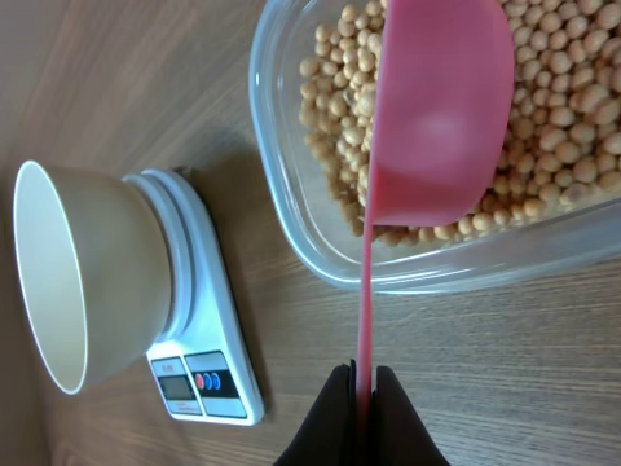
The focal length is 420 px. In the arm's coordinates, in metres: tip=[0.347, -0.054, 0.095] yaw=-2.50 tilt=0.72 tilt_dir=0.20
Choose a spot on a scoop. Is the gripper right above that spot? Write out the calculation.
Scoop: at (444, 83)
Going straight down, the gripper lands at: (524, 287)
Gap right in the picture: about 0.003 m
Gap up in the picture: about 0.070 m
Picture right, in the arm's axes = (cos(yaw), sin(yaw)) = (cos(-2.50), sin(-2.50)) = (-0.801, -0.598)
Picture up, in the arm's axes = (-sin(yaw), cos(yaw)) = (0.598, -0.801)
Move = gap right * picture right + gap up * picture up = 0.003 * (-0.801, -0.598) + 0.070 * (0.598, -0.801) = (0.039, -0.058) m
Target = tip + move = (0.347, -0.054) + (0.039, -0.058) = (0.386, -0.112) m
Distance to move = sqrt(0.039^2 + (-0.058)^2) = 0.070 m
Lined up (within 0.02 m)? 0.070 >= 0.02, so no
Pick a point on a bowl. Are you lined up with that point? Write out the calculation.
Bowl: at (599, 232)
Going straight down, the gripper lands at: (524, 287)
Gap right in the picture: about 0.038 m
Gap up in the picture: about 0.034 m
Picture right, in the arm's axes = (cos(yaw), sin(yaw)) = (cos(-2.50), sin(-2.50)) = (-0.801, -0.598)
Picture up, in the arm's axes = (-sin(yaw), cos(yaw)) = (0.598, -0.801)
Move = gap right * picture right + gap up * picture up = 0.038 * (-0.801, -0.598) + 0.034 * (0.598, -0.801) = (-0.010, -0.050) m
Target = tip + move = (0.347, -0.054) + (-0.010, -0.050) = (0.337, -0.104) m
Distance to move = sqrt((-0.010)^2 + (-0.050)^2) = 0.051 m
Lined up (within 0.02 m)? 0.051 >= 0.02, so no
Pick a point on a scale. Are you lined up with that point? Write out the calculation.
Scale: at (197, 356)
Going straight down, the gripper lands at: (524, 287)
Gap right in the picture: about -0.248 m
Gap up in the picture: about -0.099 m
Picture right, in the arm's axes = (cos(yaw), sin(yaw)) = (cos(-2.50), sin(-2.50)) = (-0.801, -0.598)
Picture up, in the arm's axes = (-sin(yaw), cos(yaw)) = (0.598, -0.801)
Move = gap right * picture right + gap up * picture up = -0.248 * (-0.801, -0.598) + (-0.099) * (0.598, -0.801) = (0.139, 0.228) m
Target = tip + move = (0.347, -0.054) + (0.139, 0.228) = (0.486, 0.174) m
Distance to move = sqrt(0.139^2 + 0.228^2) = 0.267 m
Lined up (within 0.02 m)? 0.267 >= 0.02, so no
